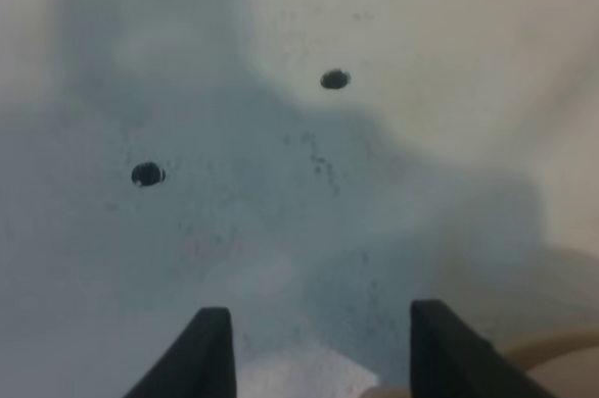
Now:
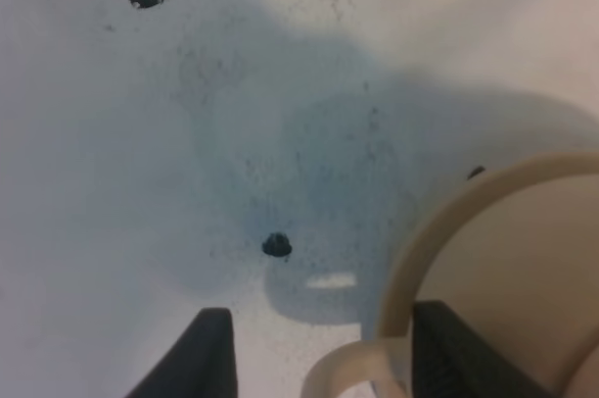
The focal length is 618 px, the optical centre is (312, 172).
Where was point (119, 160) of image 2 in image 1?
[114, 338]
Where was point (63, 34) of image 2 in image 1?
[66, 212]
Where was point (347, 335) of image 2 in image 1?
out of view
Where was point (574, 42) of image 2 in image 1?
[571, 213]
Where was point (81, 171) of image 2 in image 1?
[76, 350]
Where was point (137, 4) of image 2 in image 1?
[139, 182]
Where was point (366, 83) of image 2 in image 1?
[364, 255]
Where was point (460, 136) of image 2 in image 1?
[461, 308]
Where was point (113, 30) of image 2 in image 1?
[115, 207]
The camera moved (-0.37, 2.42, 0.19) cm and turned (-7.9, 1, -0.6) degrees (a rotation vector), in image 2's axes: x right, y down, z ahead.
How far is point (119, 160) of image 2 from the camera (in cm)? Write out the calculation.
Match in image 1: (114, 338)
Lens distortion: small
Corrected for the turn = (114, 338) rotated by (7.9, -1, 0.6) degrees = (106, 248)
Disparity in y = 248 − 160 = 88 px
Pixels from centre = 248 − 172 = 76 px
Depth = (focal length × move down − pixels from centre × move ahead) ÷ disparity = (618 × 2.42 − 76 × 0.19) ÷ 88 = (1495.56 − 14.44) ÷ 88 = 1481.12 ÷ 88 = 16.8 cm
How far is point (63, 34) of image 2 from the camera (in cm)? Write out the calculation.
Match in image 1: (66, 212)
Lens distortion: small
Corrected for the turn = (66, 212) rotated by (7.9, -1, 0.6) degrees = (53, 124)
Disparity in y = 124 − 34 = 90 px
Pixels from centre = 124 − 172 = -48 px
Depth = (focal length × move down − pixels from centre × move ahead) ÷ disparity = (618 × 2.42 − (-48) × 0.19) ÷ 90 = (1495.56 − (-9.12)) ÷ 90 = 1504.68 ÷ 90 = 16.7 cm
